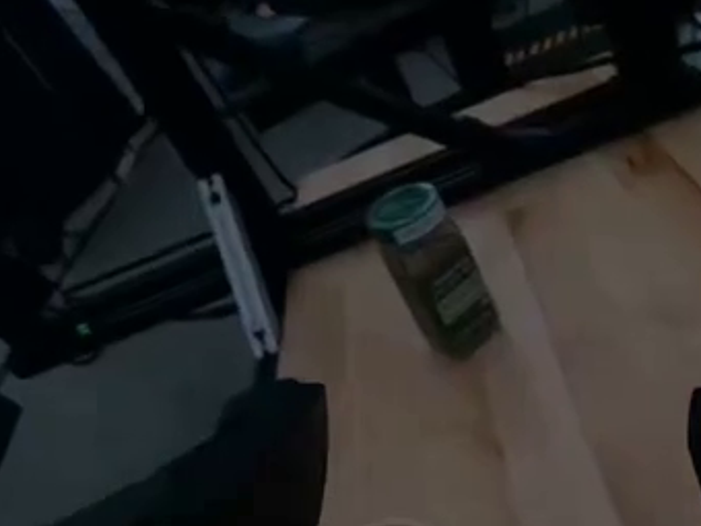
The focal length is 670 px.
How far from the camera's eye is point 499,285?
1.531 ft

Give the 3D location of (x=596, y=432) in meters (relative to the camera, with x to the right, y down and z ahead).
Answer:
(0.129, 0.089, 0.335)

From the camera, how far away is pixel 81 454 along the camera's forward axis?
6.744ft

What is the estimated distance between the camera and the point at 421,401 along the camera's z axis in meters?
0.414

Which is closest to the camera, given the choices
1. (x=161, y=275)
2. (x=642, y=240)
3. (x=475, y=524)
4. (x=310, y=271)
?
(x=475, y=524)

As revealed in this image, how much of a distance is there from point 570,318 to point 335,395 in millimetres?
164

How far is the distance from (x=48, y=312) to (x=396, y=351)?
36.9 cm

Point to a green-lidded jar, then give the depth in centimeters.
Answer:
(436,267), 38.9 centimeters

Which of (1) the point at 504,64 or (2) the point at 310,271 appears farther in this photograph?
(1) the point at 504,64

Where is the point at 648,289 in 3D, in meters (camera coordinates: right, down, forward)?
(0.185, 0.016, 0.395)

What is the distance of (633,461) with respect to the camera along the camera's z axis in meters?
0.311

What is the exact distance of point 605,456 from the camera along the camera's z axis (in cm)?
32.0

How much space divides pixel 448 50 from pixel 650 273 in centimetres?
65.0

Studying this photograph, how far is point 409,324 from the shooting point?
48.1cm

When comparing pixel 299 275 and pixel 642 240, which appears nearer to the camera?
pixel 642 240

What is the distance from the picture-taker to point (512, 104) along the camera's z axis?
0.689 m

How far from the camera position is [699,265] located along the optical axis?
0.391 m

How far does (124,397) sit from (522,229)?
75.88 inches
